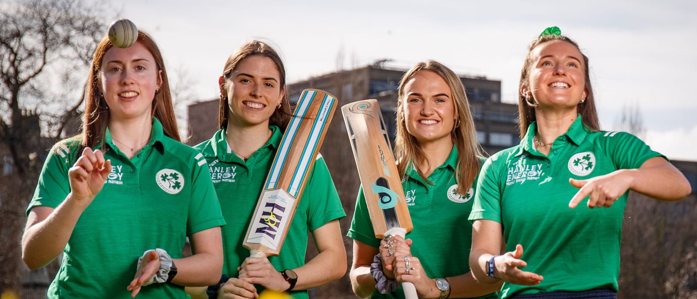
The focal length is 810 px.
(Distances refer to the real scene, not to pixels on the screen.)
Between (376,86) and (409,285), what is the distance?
5018cm

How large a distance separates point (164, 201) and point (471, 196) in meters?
1.46

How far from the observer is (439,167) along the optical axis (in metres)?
3.87

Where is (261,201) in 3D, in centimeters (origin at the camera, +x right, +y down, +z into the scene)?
(-38, 23, 353)

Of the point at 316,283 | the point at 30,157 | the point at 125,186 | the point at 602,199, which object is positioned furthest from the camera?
the point at 30,157

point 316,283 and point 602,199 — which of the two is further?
point 316,283

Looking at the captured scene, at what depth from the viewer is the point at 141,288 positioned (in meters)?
2.93

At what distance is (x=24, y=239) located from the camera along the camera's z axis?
2.84 metres

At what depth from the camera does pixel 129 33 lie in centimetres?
304

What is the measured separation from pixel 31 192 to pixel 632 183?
21669 mm

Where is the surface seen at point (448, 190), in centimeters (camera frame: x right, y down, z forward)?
(47, 19, 378)

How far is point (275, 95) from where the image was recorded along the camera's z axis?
3.83 m

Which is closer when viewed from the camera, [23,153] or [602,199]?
[602,199]

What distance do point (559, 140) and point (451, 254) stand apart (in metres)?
0.78

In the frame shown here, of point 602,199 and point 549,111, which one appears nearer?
point 602,199

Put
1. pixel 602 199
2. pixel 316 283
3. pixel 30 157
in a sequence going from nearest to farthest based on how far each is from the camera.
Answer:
pixel 602 199 → pixel 316 283 → pixel 30 157

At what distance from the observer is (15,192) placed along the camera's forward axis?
22638mm

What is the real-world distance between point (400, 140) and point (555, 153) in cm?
105

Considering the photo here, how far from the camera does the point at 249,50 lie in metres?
3.90

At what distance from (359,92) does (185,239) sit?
24323mm

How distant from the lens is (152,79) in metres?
3.19

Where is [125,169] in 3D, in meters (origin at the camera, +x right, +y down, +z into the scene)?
(-0.83, 0.07, 3.02)

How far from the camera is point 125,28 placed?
3.02 m
